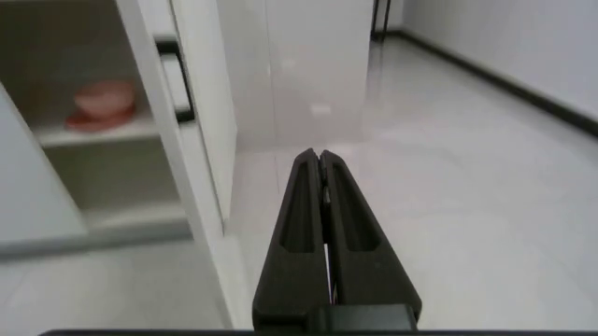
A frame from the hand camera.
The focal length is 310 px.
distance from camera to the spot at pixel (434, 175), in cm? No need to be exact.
121cm.
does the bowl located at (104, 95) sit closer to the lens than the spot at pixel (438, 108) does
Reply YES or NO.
YES.
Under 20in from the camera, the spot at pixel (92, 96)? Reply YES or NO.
NO.
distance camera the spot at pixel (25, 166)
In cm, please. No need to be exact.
75cm.
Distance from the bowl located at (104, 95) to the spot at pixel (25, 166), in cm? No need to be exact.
26cm.
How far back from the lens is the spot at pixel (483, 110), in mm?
1616mm.
